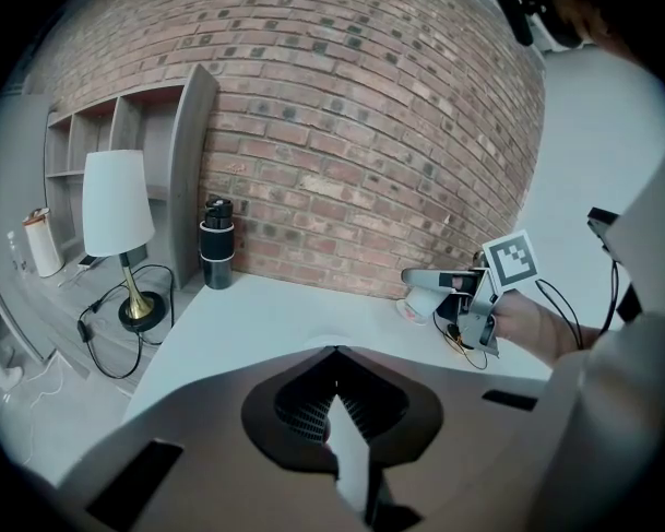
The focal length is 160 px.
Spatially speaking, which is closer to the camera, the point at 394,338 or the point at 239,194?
the point at 239,194

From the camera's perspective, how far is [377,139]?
405 millimetres

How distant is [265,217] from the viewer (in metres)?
0.477

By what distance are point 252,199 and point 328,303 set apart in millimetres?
409

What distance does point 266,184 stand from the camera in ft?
1.417

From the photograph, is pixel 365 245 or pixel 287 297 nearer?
pixel 287 297

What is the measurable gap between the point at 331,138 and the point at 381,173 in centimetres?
17.9

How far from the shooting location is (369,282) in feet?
2.106

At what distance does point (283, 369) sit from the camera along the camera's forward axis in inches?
2.89

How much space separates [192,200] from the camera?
1.262 ft

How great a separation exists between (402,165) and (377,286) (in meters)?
0.453

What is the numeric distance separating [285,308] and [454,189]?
72.2 centimetres

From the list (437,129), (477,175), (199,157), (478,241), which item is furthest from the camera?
(478,241)

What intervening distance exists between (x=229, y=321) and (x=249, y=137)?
1.630ft

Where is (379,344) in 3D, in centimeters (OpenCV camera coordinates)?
(13.9, 23.4, 45.1)

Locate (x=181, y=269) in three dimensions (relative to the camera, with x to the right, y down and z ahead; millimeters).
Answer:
(-449, 8, 394)

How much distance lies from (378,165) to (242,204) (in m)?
0.423

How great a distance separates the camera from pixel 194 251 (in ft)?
1.518

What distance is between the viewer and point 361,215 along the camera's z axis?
512 mm

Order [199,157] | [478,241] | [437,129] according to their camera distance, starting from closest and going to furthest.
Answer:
[199,157]
[437,129]
[478,241]

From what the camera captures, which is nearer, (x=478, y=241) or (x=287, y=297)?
(x=287, y=297)

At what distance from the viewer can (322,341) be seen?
394 millimetres

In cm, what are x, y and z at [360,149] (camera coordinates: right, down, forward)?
(8.1, -33.8, 41.5)
